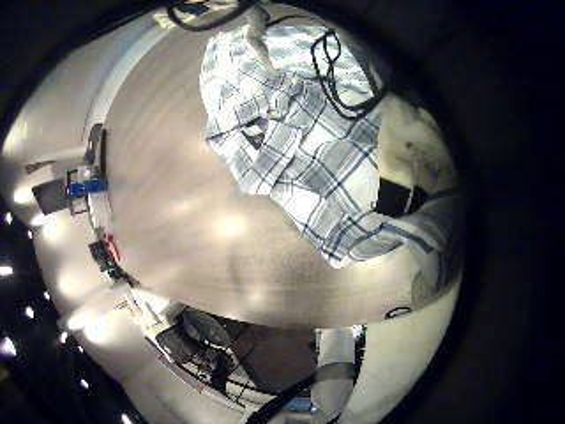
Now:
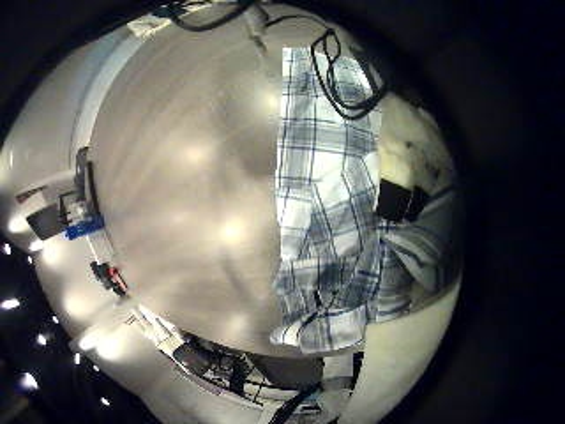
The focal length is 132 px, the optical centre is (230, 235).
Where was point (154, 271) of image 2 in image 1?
[146, 218]
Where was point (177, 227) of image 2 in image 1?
[175, 156]
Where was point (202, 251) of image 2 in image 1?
[193, 174]
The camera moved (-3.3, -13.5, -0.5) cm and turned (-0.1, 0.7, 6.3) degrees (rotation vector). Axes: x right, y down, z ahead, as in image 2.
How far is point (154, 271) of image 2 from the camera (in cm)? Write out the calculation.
Same point in image 1: (146, 218)
Lens distortion: too large to triangulate
Depth: about 36.4 cm
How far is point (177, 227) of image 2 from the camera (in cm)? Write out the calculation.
Same point in image 1: (175, 156)
Lens distortion: too large to triangulate
Depth: about 23.8 cm
